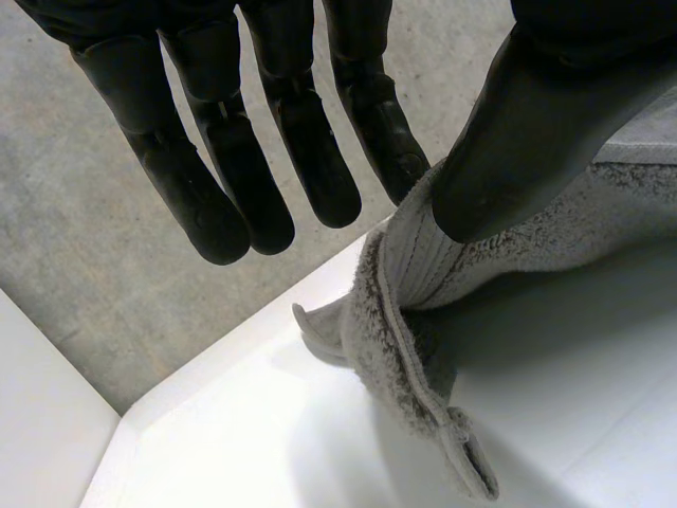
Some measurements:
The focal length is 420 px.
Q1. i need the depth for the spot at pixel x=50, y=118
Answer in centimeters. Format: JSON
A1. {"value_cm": 56.1}

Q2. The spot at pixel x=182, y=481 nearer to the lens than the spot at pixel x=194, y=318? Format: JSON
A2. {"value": true}

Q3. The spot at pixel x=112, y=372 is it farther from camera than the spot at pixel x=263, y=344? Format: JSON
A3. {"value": true}

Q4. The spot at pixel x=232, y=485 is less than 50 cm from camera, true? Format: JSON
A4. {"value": true}

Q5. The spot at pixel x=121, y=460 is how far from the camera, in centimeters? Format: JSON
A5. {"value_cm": 44.4}

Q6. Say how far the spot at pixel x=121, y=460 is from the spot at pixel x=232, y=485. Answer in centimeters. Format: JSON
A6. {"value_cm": 24.5}

